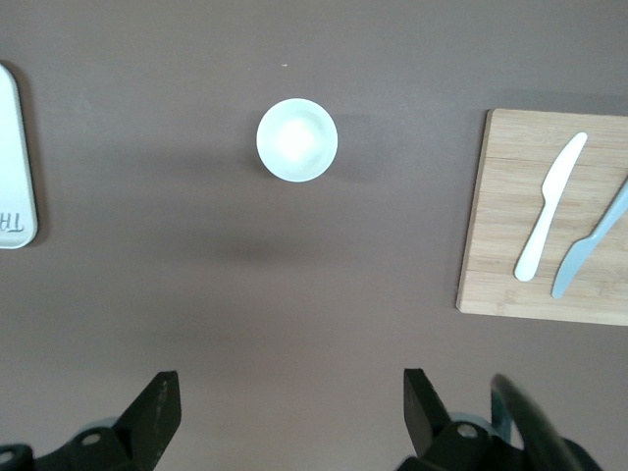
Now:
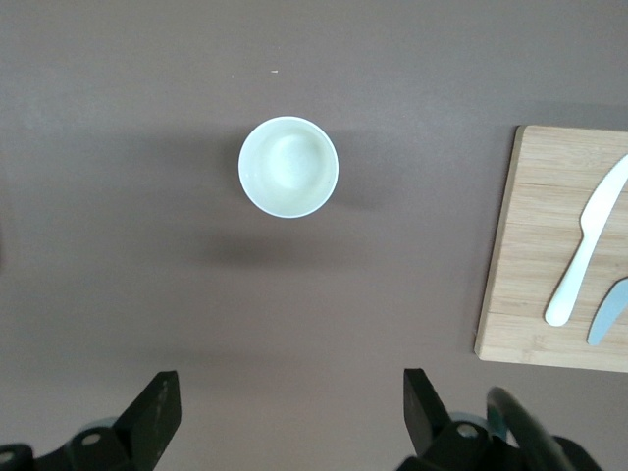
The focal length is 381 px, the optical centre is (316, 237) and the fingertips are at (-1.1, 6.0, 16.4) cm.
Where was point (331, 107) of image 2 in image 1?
[331, 95]
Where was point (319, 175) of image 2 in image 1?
[321, 149]
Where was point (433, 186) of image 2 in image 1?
[418, 161]
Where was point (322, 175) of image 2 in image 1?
[323, 149]
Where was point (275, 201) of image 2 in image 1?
[284, 170]
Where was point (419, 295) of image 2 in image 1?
[408, 257]
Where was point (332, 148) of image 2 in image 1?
[332, 127]
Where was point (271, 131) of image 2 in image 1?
[282, 113]
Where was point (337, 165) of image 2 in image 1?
[336, 142]
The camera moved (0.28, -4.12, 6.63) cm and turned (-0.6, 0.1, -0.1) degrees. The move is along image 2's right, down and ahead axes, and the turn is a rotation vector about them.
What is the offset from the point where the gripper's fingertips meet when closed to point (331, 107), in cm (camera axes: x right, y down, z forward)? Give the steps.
In image 1: (331, 95)
Lens distortion: small
Corrected for the turn = (331, 95) rotated by (0.6, -0.1, 0.1) degrees = (331, 90)
Disparity in y = 90 - 107 = -17 px
Pixels from centre = 90 - 237 = -147 px
Depth = (focal length · move down - pixels from centre · move ahead) / disparity = (381 · (-4.12) - (-147) · 6.63) / (-17) = (-1569.72 - (-974.61)) / (-17) = -595.11 / (-17) = 35.0 cm
Right of the camera = (x - centre x) · depth / focal length = (331 - 316) · 35.0 / 381 = 1.4 cm
Down from the camera = (y - centre y) · depth / focal length = (107 - 237) · 35.0 / 381 = -11.9 cm
Offset = (right, down, depth) - fingertips = (1.4, -11.9, 35.0) - (-1.1, 6.0, 16.4) = (2.5, -17.9, 18.6) cm
Would the fingertips close on that exact spot? no
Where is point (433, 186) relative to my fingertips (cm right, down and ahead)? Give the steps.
In image 1: (418, 161)
Lens distortion: small
Corrected for the turn = (418, 161) rotated by (0.6, -0.1, 0.1) degrees = (418, 157)
Disparity in y = 157 - 186 = -29 px
Pixels from centre = 157 - 237 = -80 px
Depth = (focal length · move down - pixels from centre · move ahead) / disparity = (381 · (-4.12) - (-80) · 6.63) / (-29) = (-1569.72 - (-530.4)) / (-29) = -1039.32 / (-29) = 35.8 cm
Right of the camera = (x - centre x) · depth / focal length = (433 - 316) · 35.8 / 381 = 11.0 cm
Down from the camera = (y - centre y) · depth / focal length = (186 - 237) · 35.8 / 381 = -4.8 cm
Offset = (right, down, depth) - fingertips = (11.0, -4.8, 35.8) - (-1.1, 6.0, 16.4) = (12.1, -10.8, 19.4) cm
Would the fingertips close on that exact spot? no
